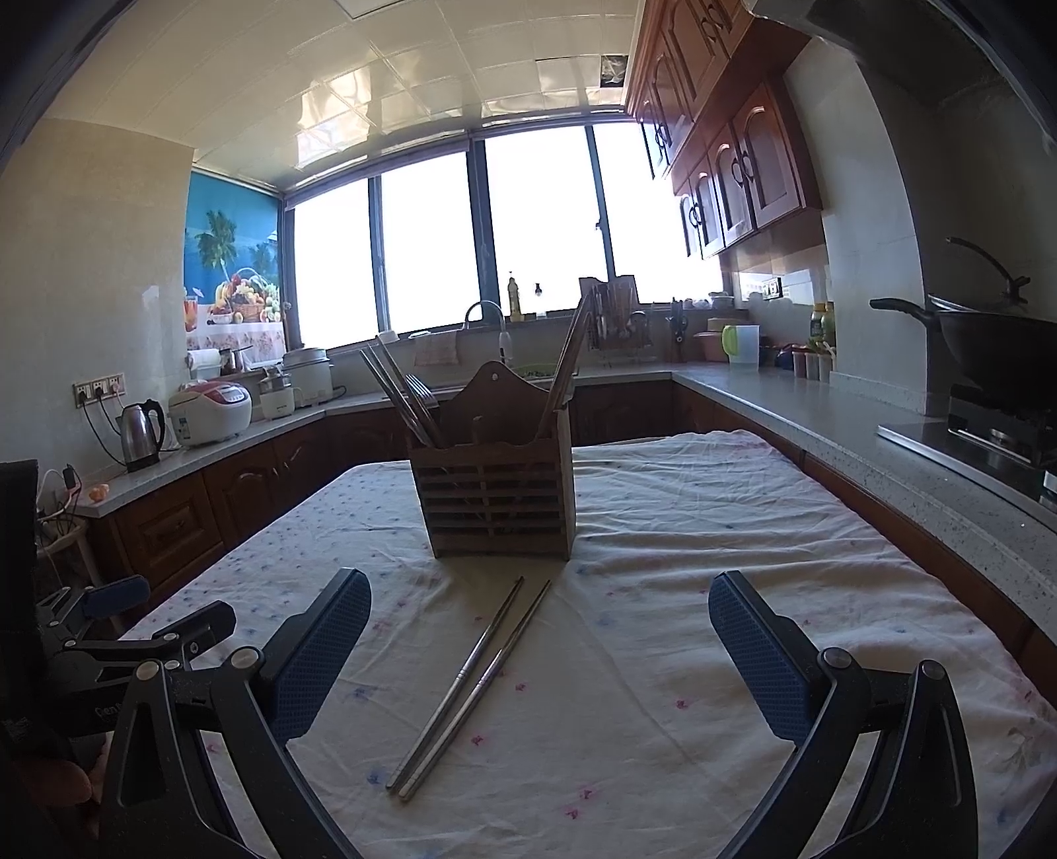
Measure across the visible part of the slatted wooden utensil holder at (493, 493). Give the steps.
True size ≈ 18.9 cm
Edges: (484, 364), (497, 553)
Size in pixels = sqrt((497 - 484)^2 + (553 - 364)^2) = 189 px
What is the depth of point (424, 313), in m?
2.157
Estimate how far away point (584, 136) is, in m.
1.773
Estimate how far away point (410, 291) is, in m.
2.131
